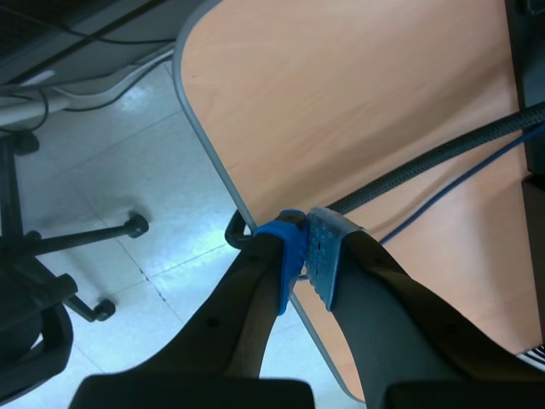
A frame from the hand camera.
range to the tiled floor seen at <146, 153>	101.0 centimetres
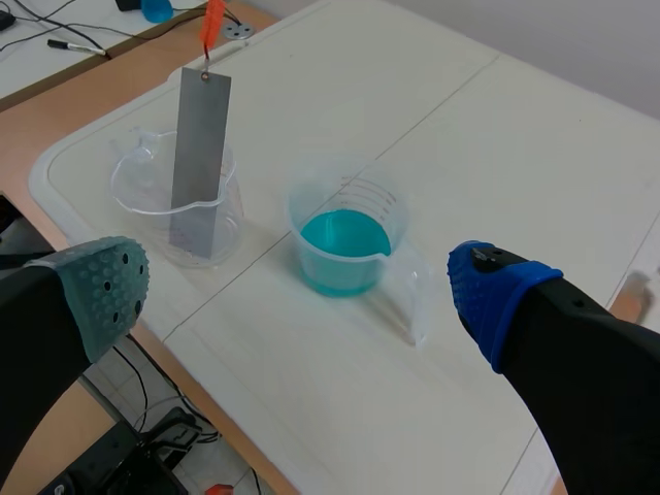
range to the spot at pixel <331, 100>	48.5 centimetres
